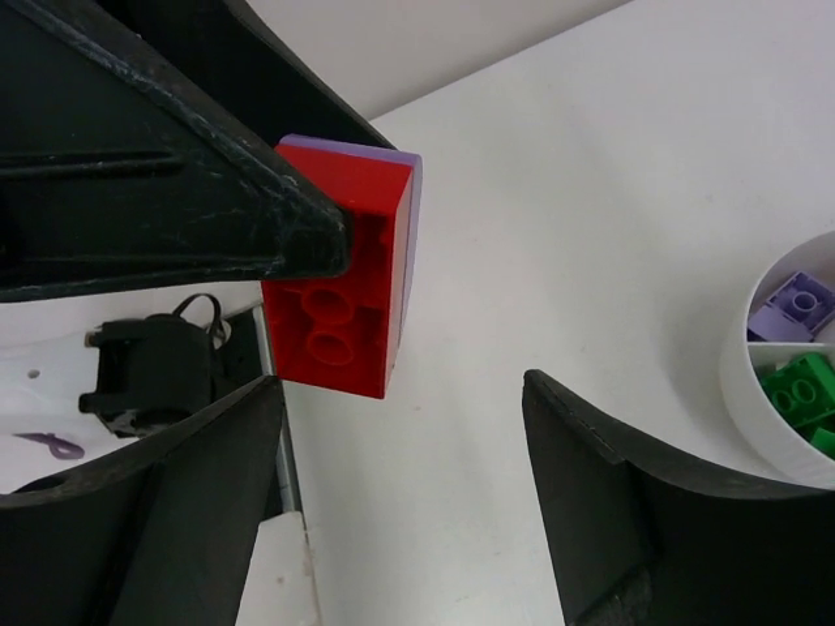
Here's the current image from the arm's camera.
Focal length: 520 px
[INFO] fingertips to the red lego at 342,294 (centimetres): 4.1
